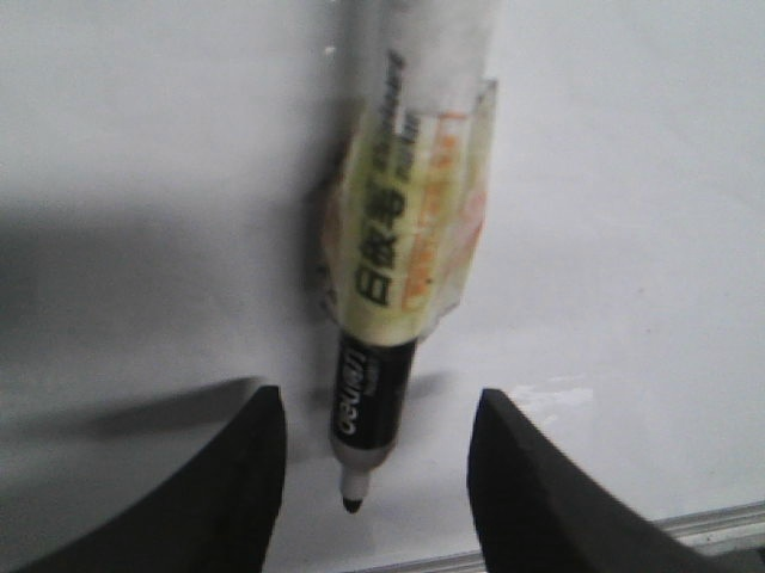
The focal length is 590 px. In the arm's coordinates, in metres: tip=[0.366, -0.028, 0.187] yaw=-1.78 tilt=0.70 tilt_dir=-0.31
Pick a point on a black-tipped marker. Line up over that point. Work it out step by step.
Black-tipped marker: pixel (372, 405)
Spot straight below the gripper: (381, 429)
Offset right in the image ≈ -0.003 m
Offset up in the image ≈ 0.003 m
Image right, in the arm's axes = (cos(yaw), sin(yaw)) = (cos(-1.78), sin(-1.78)) = (-0.208, -0.978)
Image up, in the arm's axes = (-sin(yaw), cos(yaw)) = (0.978, -0.208)
Move = offset right × image right + offset up × image up = -0.003 × (-0.208, -0.978) + 0.003 × (0.978, -0.208) = (0.004, 0.002) m
Target = tip + move = (0.366, -0.028) + (0.004, 0.002) = (0.370, -0.026) m
Length of the move = √(0.004² + 0.002²) = 0.004 m
Lined up to begin with (within 0.02 m)? 0.004 < 0.02, so yes
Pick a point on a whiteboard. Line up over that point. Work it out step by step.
Whiteboard: pixel (622, 214)
Spot straight below the gripper: (381, 429)
Offset right in the image ≈ 0.046 m
Offset up in the image ≈ 0.043 m
Image right, in the arm's axes = (cos(yaw), sin(yaw)) = (cos(-1.78), sin(-1.78)) = (-0.208, -0.978)
Image up, in the arm's axes = (-sin(yaw), cos(yaw)) = (0.978, -0.208)
Move = offset right × image right + offset up × image up = 0.046 × (-0.208, -0.978) + 0.043 × (0.978, -0.208) = (0.032, -0.054) m
Target = tip + move = (0.366, -0.028) + (0.032, -0.054) = (0.398, -0.082) m
Length of the move = √(0.032² + (-0.054)²) = 0.063 m
Lined up to begin with (within 0.02 m)? 0.063 ≥ 0.02, so no
